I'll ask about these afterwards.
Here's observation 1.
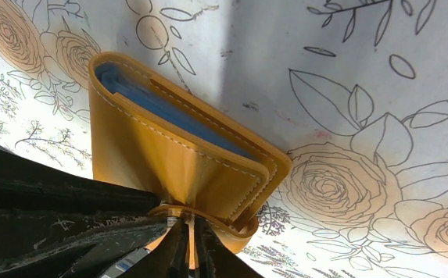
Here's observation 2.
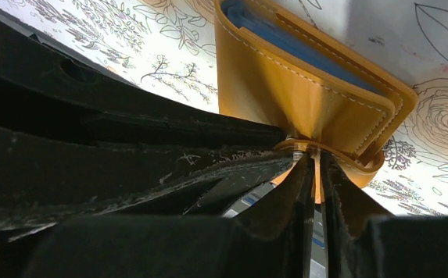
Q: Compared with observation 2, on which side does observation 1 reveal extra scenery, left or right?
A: right
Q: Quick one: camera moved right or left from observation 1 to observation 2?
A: left
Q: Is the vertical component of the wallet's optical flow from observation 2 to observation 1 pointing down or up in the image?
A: down
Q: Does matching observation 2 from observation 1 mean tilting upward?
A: no
